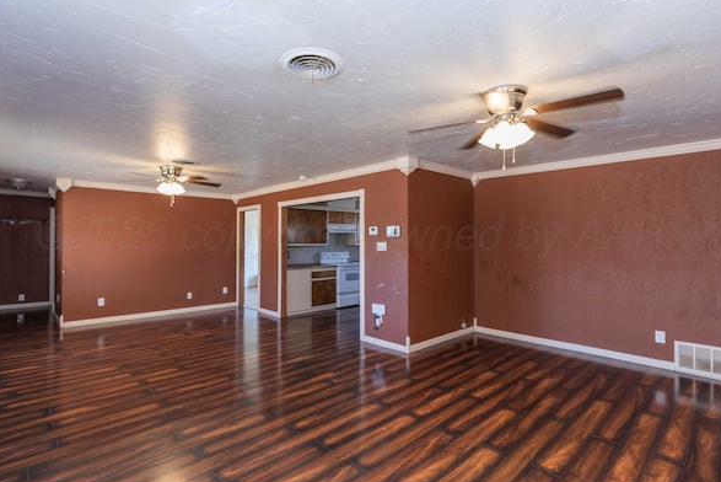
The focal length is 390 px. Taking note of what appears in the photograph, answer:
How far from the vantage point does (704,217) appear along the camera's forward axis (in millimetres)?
3880

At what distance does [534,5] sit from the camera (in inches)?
64.1

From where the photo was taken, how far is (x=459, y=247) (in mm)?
5396

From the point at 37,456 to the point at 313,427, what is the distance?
1.70 metres

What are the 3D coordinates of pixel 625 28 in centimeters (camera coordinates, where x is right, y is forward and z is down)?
(122, 180, -98)

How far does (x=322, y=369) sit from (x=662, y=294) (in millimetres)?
3632

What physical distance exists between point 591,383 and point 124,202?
6.90 meters

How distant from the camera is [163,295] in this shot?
670cm

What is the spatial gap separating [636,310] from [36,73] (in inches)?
219

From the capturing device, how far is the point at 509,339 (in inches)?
204

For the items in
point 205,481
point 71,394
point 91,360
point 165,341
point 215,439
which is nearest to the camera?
point 205,481

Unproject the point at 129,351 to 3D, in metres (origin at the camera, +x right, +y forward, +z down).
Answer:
(-2.77, 4.57, 1.32)

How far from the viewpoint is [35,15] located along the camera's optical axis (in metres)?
1.60

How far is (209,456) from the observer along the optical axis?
2375 millimetres

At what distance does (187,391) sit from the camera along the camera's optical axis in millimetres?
3363

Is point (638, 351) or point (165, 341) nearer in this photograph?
point (638, 351)

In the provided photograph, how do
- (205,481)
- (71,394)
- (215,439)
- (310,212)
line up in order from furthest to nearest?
1. (310,212)
2. (71,394)
3. (215,439)
4. (205,481)

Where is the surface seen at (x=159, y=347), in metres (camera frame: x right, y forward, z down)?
(-2.50, 4.75, 1.32)

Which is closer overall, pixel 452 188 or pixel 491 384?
pixel 491 384

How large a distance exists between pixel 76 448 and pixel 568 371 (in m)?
4.18

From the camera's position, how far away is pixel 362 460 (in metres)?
2.36

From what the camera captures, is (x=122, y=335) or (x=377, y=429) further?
(x=122, y=335)

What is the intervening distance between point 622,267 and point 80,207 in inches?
294
